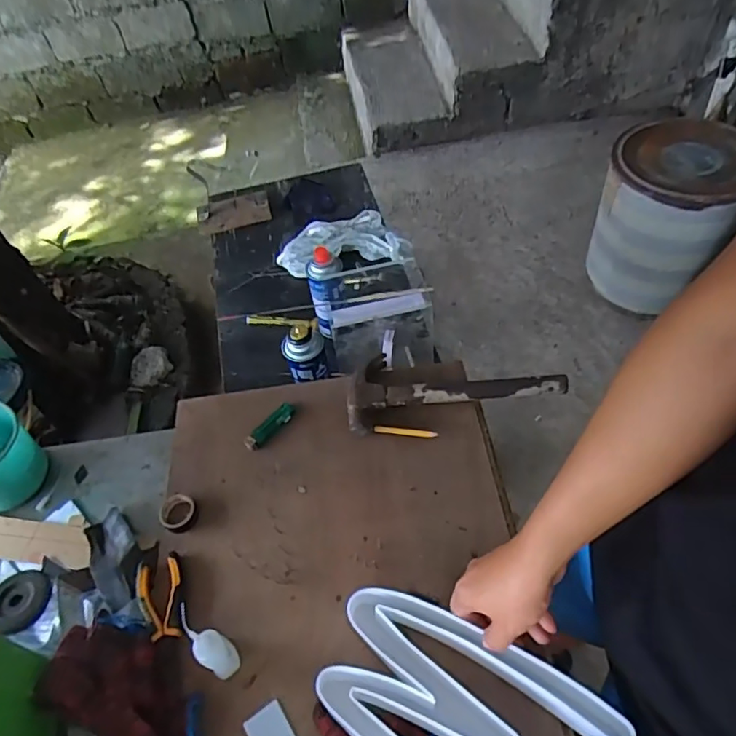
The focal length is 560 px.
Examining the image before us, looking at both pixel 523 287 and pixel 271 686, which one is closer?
pixel 271 686

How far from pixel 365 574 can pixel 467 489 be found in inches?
6.32

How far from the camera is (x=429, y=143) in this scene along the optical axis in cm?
244.4

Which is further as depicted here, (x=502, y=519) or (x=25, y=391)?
(x=25, y=391)

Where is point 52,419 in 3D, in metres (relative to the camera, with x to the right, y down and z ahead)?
(-0.827, 0.136, 1.479)

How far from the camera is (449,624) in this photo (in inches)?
22.42

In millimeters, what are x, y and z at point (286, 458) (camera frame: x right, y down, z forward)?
(-107, 119, 742)

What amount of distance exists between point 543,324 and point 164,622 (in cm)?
149.1

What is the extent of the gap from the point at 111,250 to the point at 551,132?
1.893m

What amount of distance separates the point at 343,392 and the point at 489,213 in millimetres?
1632

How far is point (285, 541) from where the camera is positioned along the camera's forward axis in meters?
0.677

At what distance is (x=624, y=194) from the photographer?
1.571m

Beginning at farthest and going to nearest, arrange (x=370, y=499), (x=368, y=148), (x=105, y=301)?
(x=368, y=148) → (x=105, y=301) → (x=370, y=499)

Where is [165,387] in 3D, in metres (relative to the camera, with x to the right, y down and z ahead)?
(-0.593, 0.058, 1.650)

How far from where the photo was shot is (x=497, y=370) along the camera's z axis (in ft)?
5.557

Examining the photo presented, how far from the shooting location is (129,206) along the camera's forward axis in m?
2.595

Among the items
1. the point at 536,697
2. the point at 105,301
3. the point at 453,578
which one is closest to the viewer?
the point at 536,697

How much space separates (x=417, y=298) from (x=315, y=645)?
0.487m

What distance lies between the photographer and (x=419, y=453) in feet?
2.376

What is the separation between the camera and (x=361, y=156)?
2633mm

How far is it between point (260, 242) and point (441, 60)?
1575 mm

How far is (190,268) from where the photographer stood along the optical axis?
2.128 m
